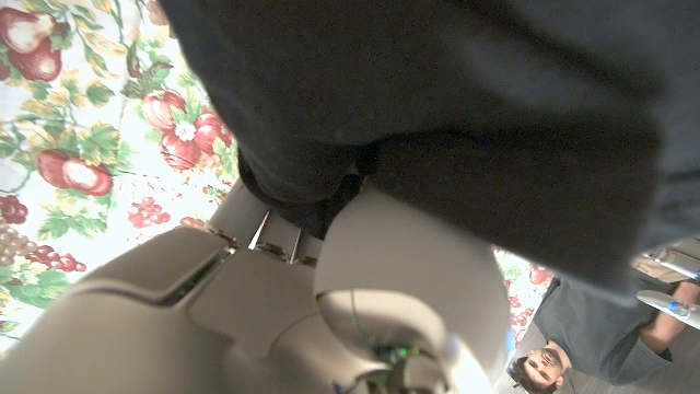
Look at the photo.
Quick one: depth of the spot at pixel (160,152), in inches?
16.8in
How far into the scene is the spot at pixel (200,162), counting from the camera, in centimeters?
45.6cm
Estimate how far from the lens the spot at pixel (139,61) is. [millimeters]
382mm
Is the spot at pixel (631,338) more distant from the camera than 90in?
no
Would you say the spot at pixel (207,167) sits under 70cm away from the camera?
yes
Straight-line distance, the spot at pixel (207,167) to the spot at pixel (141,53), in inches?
7.3in
